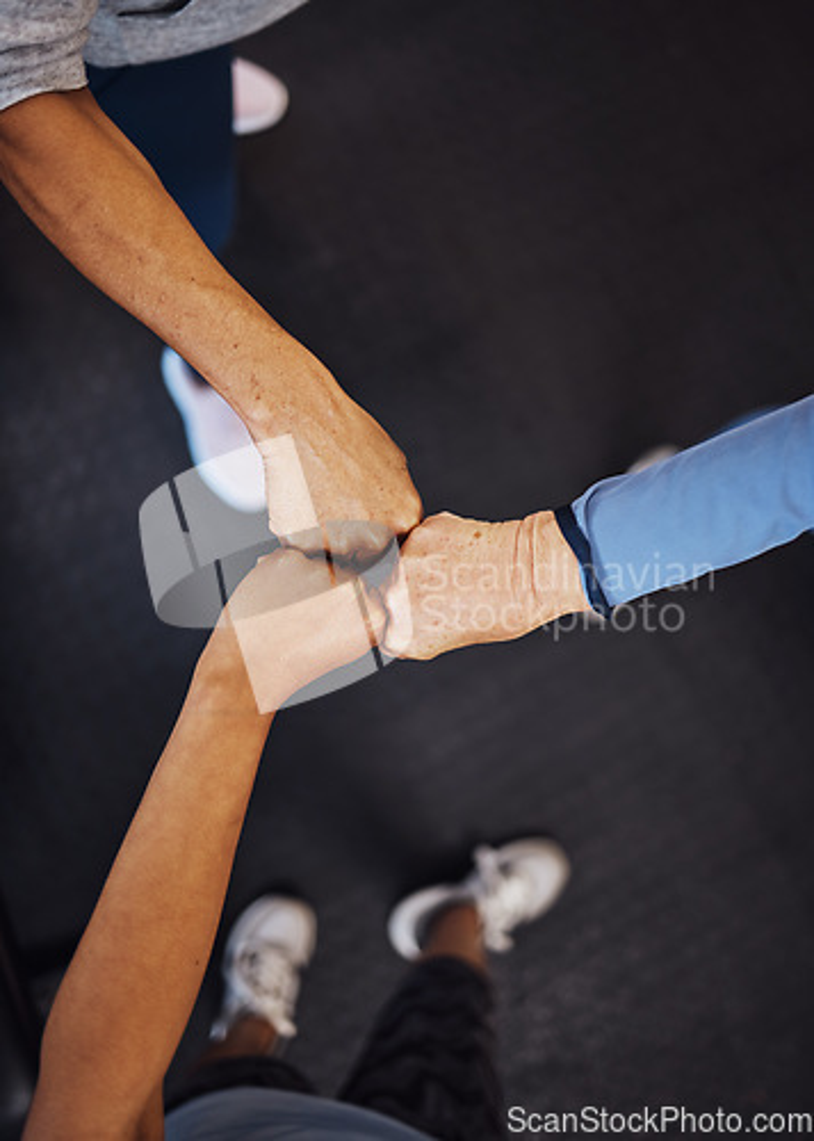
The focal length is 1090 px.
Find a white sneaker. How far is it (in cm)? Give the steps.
Pixel: (491, 893)
Edges: (388, 934), (568, 863)
Apparent span = sqrt((568 - 388)^2 + (934 - 863)^2) = 193 px
True span: about 26.0 cm
Distance = focal length * true span / apparent span = 1090 * 26.0 / 193 = 146.8 cm
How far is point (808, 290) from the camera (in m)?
1.50
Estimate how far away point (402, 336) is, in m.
1.49
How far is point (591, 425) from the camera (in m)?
1.50
